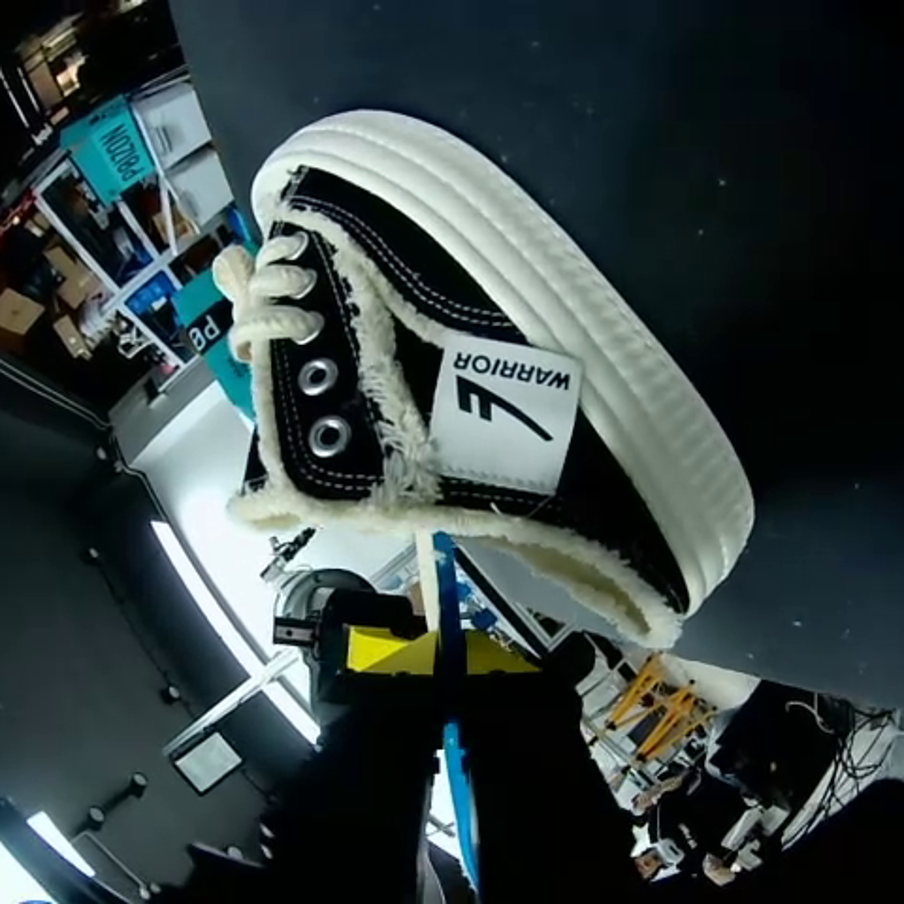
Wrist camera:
Say the depth of the small white label. [centimetres] Reply in plain English. I'd estimate 9.3 cm.
Please check if the small white label's width goes beyond 5 cm. No.
How much distance lies between the shoe at (458, 381) and the small white label at (503, 415), point to point in centimetres? Reply in plain English. About 1.4 cm, straight-line.
